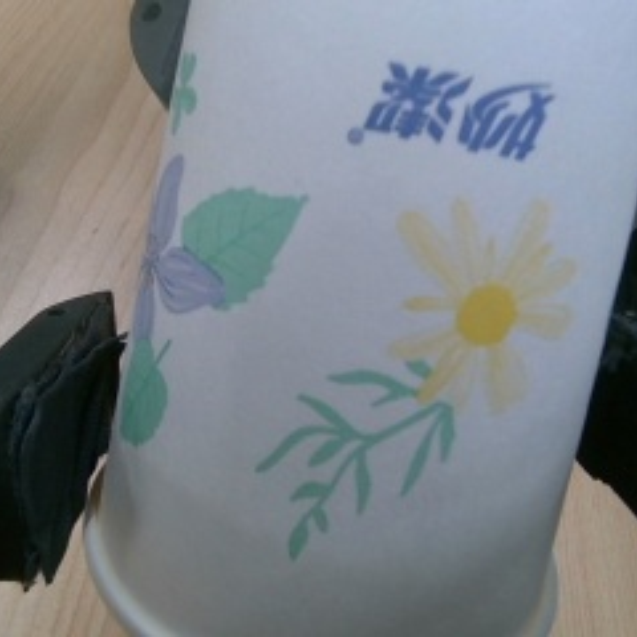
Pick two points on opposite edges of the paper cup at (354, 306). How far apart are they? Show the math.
Actual size ≈ 5.2 cm
Endpoints: (145, 265), (598, 354)
Size in pixels = √((598 - 145)² + (354 - 265)²) = 462 px
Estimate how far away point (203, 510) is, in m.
0.064
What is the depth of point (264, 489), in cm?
6.1
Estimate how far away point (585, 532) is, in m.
0.200
